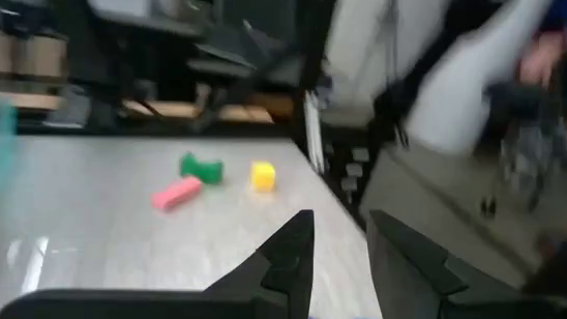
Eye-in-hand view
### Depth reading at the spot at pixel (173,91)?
Around 0.90 m

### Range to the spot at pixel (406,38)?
Around 3.07 m

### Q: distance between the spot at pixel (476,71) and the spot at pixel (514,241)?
Around 1.51 m

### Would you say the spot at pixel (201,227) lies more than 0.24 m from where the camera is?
Yes

